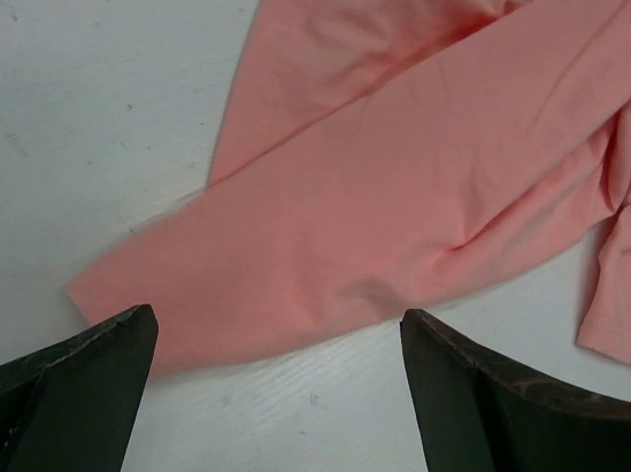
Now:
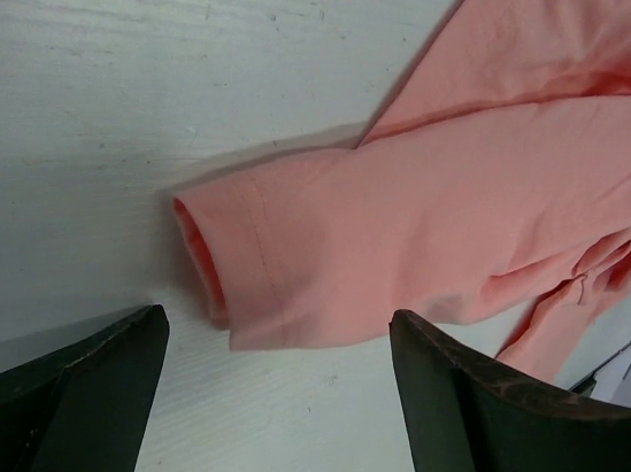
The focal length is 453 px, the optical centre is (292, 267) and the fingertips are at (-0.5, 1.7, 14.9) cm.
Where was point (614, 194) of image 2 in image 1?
[545, 114]
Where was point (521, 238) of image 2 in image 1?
[463, 202]
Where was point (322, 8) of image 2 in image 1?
[121, 141]
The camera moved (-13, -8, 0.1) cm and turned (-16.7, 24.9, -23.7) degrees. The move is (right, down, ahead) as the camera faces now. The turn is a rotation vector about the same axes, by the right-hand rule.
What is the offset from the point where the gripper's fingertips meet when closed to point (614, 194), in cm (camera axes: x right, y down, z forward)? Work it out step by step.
In image 1: (545, 114)
Lens distortion: small
With the camera's turn undone = (545, 114) rotated by (16.7, -24.9, 23.7) degrees = (406, 66)
Parallax in x = 406 − 614 = -208 px
Pixels from centre = 406 − 292 = 114 px
Depth = (focal length × move right − pixels from centre × move ahead) / parallax = (453 × (-13) − 114 × 0.1) / (-208) = (-5889 − 11.4) / (-208) = -5900.4 / (-208) = 28.4 cm
Right of the camera ≈ 20.5 cm
Down from the camera ≈ -4.6 cm
Offset = (right, down, depth) − fingertips = (20.5, -4.6, 28.4) − (-0.5, 1.7, 14.9) = (21.0, -6.3, 13.5) cm
Would the fingertips close on that exact spot? no
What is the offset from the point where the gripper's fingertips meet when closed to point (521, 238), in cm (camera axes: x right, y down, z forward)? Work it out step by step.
In image 1: (463, 202)
Lens distortion: small
With the camera's turn undone = (463, 202) rotated by (16.7, -24.9, 23.7) degrees = (306, 106)
Parallax in x = 306 − 521 = -215 px
Pixels from centre = 306 − 292 = 14 px
Depth = (focal length × move right − pixels from centre × move ahead) / parallax = (453 × (-13) − 14 × 0.1) / (-215) = (-5889 − 1.4) / (-215) = -5890.4 / (-215) = 27.4 cm
Right of the camera ≈ 14.0 cm
Down from the camera ≈ -1.8 cm
Offset = (right, down, depth) − fingertips = (14.0, -1.8, 27.4) − (-0.5, 1.7, 14.9) = (14.5, -3.5, 12.5) cm
Would the fingertips close on that exact spot? no
